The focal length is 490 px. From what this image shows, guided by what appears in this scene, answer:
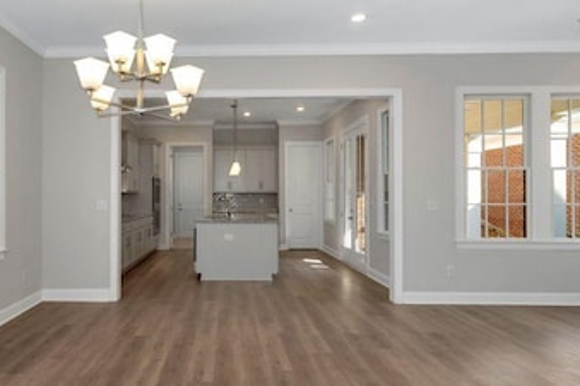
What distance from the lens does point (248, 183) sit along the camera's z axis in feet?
37.6

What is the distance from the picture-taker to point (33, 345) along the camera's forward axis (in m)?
3.70

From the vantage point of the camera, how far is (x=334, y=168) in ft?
32.7

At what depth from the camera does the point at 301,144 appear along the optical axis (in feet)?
35.8

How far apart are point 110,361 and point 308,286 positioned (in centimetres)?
363

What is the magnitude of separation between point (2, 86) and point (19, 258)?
1.73m

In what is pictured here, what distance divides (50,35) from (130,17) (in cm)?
106

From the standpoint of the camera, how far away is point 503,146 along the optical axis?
6.08 meters

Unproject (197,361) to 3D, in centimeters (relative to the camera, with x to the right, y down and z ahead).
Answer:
(-69, 124, 357)

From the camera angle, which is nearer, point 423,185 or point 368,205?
point 423,185

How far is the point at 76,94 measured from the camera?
530 centimetres

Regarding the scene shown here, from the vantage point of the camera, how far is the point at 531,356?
161 inches

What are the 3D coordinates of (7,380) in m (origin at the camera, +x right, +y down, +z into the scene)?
(-1.86, 1.23, 3.00)

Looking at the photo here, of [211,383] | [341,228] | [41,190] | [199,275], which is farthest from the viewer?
[341,228]

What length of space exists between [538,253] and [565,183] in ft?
2.81

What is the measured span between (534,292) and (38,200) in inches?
221

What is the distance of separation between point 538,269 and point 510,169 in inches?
44.6

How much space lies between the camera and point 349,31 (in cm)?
521

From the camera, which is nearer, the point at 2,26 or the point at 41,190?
the point at 2,26

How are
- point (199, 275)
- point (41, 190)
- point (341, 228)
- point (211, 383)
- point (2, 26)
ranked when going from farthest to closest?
point (341, 228)
point (199, 275)
point (41, 190)
point (2, 26)
point (211, 383)

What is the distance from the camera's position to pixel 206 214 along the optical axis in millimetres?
10925

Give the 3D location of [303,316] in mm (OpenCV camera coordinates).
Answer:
(101, 1245, 5061)

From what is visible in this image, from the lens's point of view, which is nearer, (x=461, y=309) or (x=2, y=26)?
(x=2, y=26)
